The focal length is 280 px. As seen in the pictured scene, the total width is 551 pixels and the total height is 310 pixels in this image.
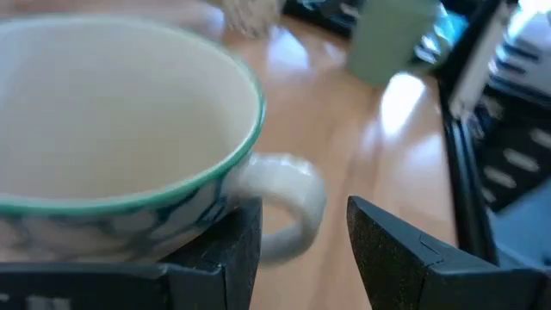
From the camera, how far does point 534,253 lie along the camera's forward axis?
1325mm

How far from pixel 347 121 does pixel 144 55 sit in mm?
227

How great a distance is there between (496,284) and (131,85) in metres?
0.127

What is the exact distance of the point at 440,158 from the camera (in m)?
0.295

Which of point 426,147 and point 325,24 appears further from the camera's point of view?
point 325,24

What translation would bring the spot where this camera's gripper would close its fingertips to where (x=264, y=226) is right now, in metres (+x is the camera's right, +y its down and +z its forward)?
(-0.019, 0.025, 0.070)

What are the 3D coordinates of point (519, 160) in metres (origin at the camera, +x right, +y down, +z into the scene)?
(0.391, 0.004, 0.446)

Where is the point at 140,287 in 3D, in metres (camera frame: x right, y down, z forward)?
(-0.018, 0.017, 0.035)

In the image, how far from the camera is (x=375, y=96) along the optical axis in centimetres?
35.8

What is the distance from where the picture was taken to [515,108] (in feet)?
1.358

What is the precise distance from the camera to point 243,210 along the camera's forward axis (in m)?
0.089

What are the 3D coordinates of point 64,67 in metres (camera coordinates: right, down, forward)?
(-0.078, -0.033, 0.100)

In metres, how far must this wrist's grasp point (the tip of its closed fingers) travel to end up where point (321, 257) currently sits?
0.083

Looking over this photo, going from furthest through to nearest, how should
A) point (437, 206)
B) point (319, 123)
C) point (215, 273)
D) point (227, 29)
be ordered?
1. point (227, 29)
2. point (319, 123)
3. point (437, 206)
4. point (215, 273)

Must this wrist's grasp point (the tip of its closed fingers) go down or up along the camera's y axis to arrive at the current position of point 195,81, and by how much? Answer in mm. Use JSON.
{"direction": "up", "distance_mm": 50}

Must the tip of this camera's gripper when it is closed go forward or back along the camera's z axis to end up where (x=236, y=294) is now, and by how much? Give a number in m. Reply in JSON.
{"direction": "back", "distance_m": 0.041}

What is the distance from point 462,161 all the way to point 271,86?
0.725ft

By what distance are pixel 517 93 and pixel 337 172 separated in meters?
0.361

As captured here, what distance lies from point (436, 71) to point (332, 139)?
0.939 feet

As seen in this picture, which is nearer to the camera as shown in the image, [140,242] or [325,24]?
[140,242]

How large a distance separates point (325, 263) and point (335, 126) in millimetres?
151

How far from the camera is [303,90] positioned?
1.047 ft

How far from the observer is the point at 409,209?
228 mm

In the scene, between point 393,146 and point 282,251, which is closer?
point 282,251

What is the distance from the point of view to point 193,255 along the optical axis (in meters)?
0.061

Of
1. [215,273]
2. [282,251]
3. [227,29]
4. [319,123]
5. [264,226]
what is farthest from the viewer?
[227,29]

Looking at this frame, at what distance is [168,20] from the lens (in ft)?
1.189
